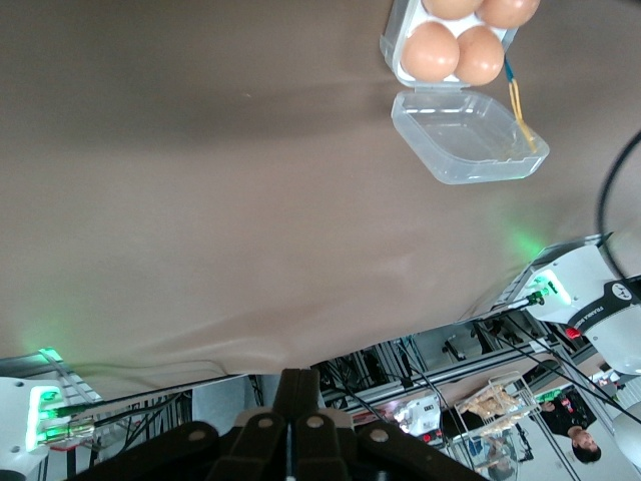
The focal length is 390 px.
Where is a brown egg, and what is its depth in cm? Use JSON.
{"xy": [431, 50], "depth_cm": 28.8}
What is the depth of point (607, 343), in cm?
73.6
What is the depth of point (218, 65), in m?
0.299
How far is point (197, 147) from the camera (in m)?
0.348
